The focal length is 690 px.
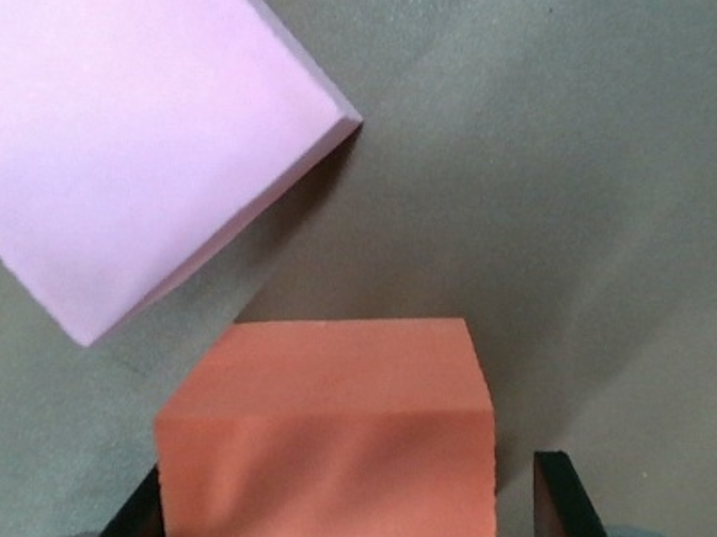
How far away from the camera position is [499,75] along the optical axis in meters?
0.167

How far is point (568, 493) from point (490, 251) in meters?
0.066

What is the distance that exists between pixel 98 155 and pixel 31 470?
0.119 meters

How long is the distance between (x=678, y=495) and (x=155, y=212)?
157 mm

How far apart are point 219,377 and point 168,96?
0.188 feet

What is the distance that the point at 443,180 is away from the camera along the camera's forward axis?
0.570ft

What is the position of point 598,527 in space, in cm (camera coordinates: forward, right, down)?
(12.0, 4.2, 4.5)

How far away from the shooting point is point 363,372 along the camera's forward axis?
0.140 m

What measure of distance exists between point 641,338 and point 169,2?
139 millimetres

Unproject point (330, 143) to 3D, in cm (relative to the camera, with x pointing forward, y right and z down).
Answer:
(13.5, -0.5, -2.5)

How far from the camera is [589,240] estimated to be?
0.571 ft

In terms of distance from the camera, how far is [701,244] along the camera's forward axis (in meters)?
0.172

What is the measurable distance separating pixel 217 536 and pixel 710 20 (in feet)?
0.523

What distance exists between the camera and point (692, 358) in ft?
0.585

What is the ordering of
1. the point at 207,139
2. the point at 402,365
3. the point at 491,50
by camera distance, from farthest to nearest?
the point at 491,50, the point at 402,365, the point at 207,139

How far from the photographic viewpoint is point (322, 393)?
0.427 ft

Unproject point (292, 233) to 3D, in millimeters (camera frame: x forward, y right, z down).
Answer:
(179, -17, -9)

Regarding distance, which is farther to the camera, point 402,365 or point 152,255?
point 402,365

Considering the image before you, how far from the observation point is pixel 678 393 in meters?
0.181

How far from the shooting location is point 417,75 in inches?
6.64

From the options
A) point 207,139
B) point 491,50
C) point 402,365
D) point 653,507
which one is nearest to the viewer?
point 207,139

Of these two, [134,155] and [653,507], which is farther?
[653,507]

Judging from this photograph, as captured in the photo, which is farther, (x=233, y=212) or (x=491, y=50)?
(x=491, y=50)
